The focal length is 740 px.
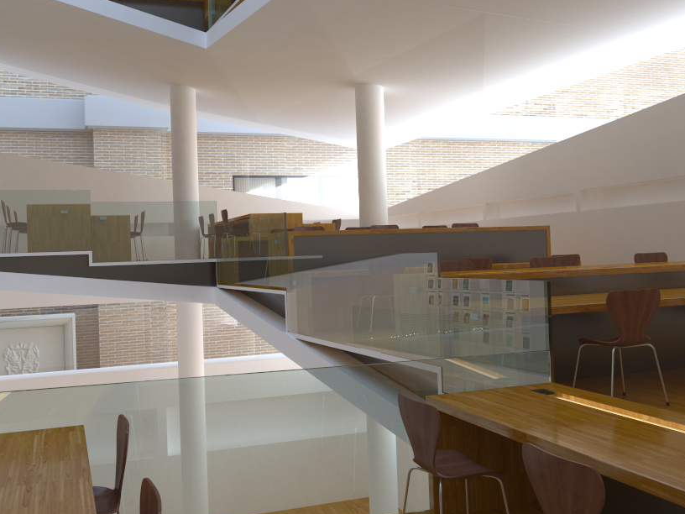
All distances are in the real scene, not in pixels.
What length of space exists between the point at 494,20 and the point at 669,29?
1.92m

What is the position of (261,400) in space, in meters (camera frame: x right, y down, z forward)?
(-0.39, 0.69, 3.60)

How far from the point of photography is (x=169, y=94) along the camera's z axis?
13259 millimetres

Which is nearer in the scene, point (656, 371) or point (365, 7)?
point (656, 371)

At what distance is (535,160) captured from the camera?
401 inches

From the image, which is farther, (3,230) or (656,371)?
(3,230)

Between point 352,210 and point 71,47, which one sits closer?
point 71,47

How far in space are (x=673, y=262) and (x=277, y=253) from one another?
12.4ft

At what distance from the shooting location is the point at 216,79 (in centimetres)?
1156

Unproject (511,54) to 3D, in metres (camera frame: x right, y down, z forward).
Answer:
(2.06, -2.47, 9.04)

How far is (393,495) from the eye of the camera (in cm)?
379

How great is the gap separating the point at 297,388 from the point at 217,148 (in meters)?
11.6

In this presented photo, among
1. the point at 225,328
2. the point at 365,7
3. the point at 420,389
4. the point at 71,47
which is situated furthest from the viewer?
the point at 225,328

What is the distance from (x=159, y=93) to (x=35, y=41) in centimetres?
256

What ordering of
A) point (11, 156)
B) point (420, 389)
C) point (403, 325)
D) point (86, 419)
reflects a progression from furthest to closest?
point (11, 156), point (403, 325), point (420, 389), point (86, 419)

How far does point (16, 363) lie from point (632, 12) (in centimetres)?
1142

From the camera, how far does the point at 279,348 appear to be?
7.73 meters

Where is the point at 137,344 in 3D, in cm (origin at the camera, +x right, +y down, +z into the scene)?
(-389, 166, 1409)

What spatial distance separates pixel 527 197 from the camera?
413 inches

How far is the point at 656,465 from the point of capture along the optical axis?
2.48m

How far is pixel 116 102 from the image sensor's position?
1397cm

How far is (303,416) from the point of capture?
366cm

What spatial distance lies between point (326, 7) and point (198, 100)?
6.23 meters
